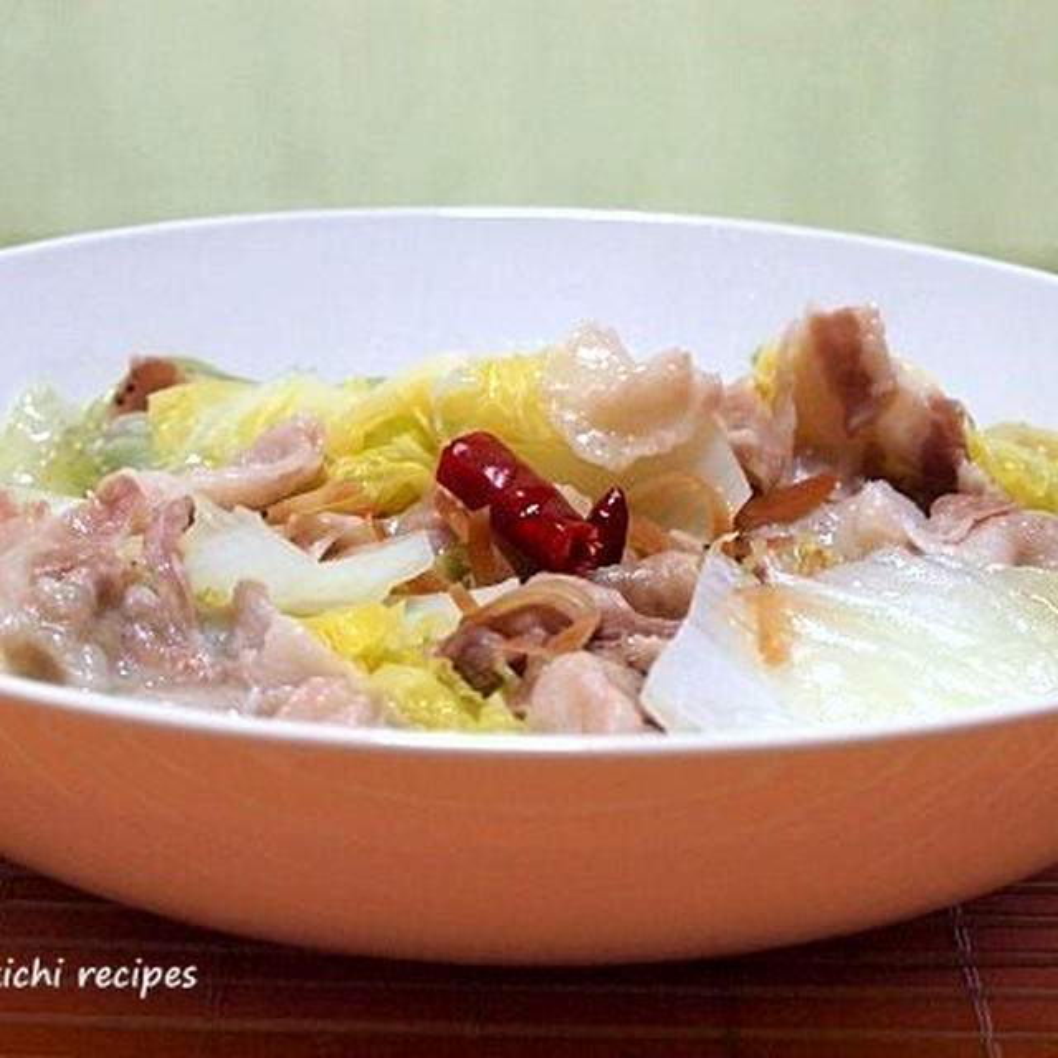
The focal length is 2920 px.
How far does the pork slice at (250, 471) lie from the point of view of this shot? Round it. Tell me briefly. Answer: Around 23 in.
How far does the dried red chili pepper at (533, 506) lie from the point of view of this shot? Round it. Tell me briefly. Answer: Around 21 in.
How far does the white cabbage rib at (290, 564) lie from the point of view of this shot? Round it. Tell me briefly. Answer: Around 21 in.
How far does the cooked meat at (847, 412) lie from the point of view of this shot? Round it. Tell me briefly. Answer: Around 23 in.
How far does the spot at pixel (247, 255) lie from the point of view of this shot? Round it. Tell me briefly. Answer: Around 28 in.
How far does the spot at pixel (777, 488) lie from the point of view of this shot? Round it. Tell me briefly. Answer: Around 23 in.
